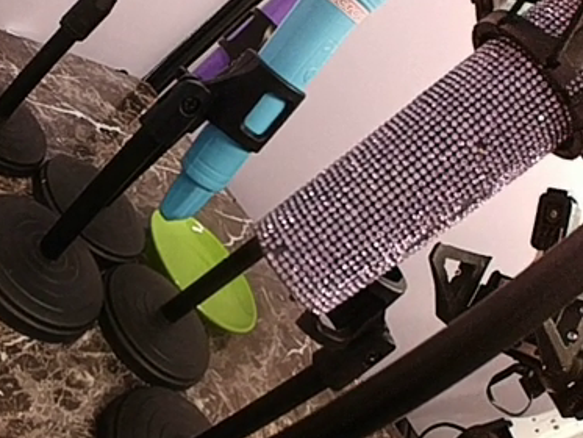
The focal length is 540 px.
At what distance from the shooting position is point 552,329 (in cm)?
34.5

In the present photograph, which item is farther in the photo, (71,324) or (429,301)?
(429,301)

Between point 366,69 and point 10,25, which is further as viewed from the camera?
point 366,69

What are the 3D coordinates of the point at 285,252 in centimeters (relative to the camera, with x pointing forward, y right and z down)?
(15.5, -0.2, 1.0)

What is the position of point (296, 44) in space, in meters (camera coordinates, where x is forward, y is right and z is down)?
(0.285, 0.005, -0.095)

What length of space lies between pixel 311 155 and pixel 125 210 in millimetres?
470

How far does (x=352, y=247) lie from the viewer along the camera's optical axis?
15.2cm

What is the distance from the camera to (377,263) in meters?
0.156

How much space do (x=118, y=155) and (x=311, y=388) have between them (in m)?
0.171

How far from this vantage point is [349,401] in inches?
3.94

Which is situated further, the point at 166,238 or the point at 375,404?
the point at 166,238

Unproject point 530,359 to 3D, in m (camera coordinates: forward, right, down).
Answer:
(0.393, 0.195, 0.106)

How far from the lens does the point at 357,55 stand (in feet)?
2.826

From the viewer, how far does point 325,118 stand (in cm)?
87.7

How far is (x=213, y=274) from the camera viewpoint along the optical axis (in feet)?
1.255

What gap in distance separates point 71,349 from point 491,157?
0.277 metres

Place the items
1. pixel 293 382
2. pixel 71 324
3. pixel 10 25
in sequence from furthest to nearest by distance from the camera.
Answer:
pixel 10 25 > pixel 71 324 > pixel 293 382

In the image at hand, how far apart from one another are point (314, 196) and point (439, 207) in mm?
37

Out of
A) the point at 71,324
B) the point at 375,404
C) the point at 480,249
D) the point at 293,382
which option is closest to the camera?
the point at 375,404

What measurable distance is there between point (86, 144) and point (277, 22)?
9.55 inches

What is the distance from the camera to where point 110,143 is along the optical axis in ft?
1.865

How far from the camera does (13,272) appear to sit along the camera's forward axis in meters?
0.286

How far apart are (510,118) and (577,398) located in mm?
430
